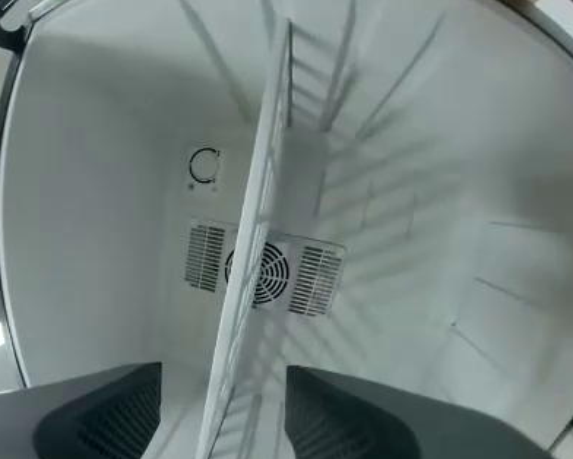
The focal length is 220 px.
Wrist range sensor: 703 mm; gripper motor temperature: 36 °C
Under 10cm from the camera, the round fan vent at (272,274)? Answer yes or no.
=> No
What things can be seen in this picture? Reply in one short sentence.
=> A white slatted rack, vents with a round fan grille, pale interior walls and two dark gripper fingers.
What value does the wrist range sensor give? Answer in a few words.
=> 703 mm
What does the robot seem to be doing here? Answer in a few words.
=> Reaching into an empty fridge-like compartment.
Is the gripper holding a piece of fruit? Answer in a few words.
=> No, it isn't.
